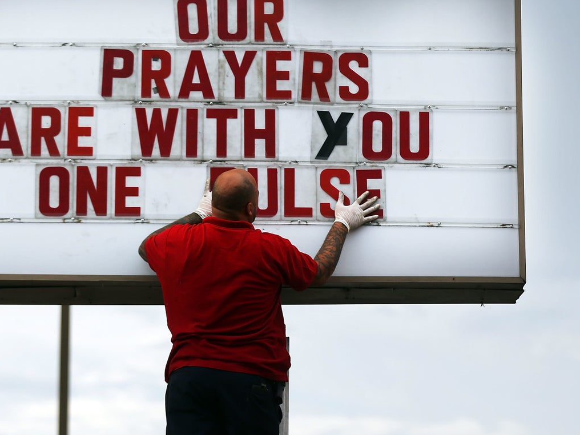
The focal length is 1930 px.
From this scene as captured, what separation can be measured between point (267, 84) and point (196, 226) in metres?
2.07

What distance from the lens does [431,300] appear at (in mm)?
13067

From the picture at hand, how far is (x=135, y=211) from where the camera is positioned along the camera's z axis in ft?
41.2

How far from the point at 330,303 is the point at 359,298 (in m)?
0.28

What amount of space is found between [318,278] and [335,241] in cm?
64

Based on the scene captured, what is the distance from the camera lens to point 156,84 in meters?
12.8

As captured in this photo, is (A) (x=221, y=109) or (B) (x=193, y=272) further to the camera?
(A) (x=221, y=109)

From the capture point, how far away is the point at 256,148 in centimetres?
1264

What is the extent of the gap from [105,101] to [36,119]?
47cm

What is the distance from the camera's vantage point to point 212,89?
41.8 ft

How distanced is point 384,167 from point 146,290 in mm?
1761

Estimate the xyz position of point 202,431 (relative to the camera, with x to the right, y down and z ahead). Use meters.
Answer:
(-0.47, 1.16, 10.44)

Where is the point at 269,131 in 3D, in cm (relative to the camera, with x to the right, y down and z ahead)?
(-13, -57, 1268)

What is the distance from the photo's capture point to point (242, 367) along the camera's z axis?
410 inches

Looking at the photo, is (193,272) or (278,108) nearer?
(193,272)

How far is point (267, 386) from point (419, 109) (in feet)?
9.64

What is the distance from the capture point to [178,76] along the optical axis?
12.8 m

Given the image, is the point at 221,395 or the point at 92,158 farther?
the point at 92,158

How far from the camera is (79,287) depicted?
12699mm

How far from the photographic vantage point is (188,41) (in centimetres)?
1287

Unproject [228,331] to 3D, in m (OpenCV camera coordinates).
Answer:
(-0.33, 0.62, 10.47)
